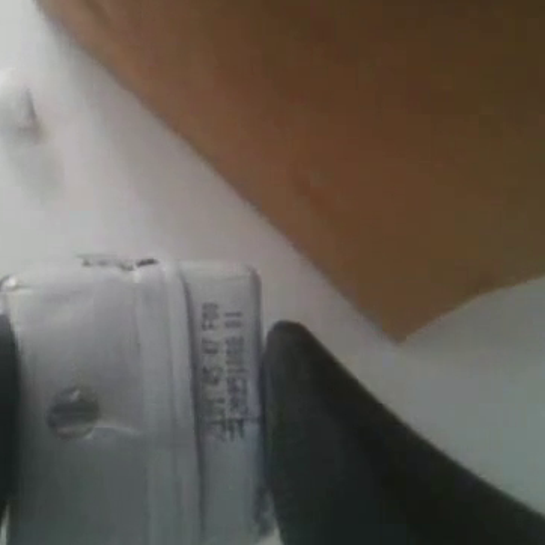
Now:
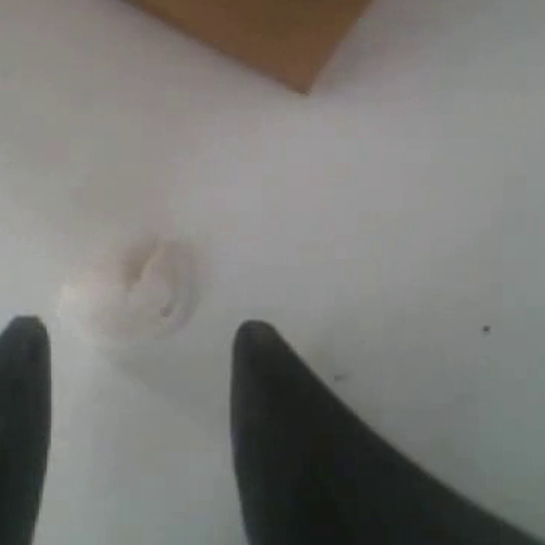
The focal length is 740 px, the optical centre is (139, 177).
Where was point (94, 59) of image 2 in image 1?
[298, 292]
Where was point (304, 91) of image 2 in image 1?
[407, 339]
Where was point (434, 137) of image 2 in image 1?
[473, 384]
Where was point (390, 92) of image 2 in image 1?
[454, 353]
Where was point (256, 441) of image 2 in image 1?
on the gripper
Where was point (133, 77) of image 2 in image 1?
[316, 307]
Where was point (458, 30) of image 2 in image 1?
[497, 329]
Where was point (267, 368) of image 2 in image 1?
on the gripper
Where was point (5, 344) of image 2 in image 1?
on the gripper
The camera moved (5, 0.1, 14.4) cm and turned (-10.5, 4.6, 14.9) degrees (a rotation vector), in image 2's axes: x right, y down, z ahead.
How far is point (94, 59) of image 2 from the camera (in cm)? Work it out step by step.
Same point in image 1: (298, 292)
Lens distortion: small
With the camera's turn undone = (298, 292) rotated by (10.5, -4.6, -14.9) degrees = (243, 120)
Shift in x = 243 - 94 = 149 px
Pixels from centre = 243 - 139 = 104 px
Depth = (focal length × move right - pixels from centre × move ahead) / shift = (740 × 5 - 104 × 14.4) / 149 = (3700 - 1497.6) / 149 = 2202.4 / 149 = 14.8 cm
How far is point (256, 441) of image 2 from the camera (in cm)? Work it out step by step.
Same point in image 1: it moves with the camera, so can't triangulate
Estimated depth ≈ 9.9 cm
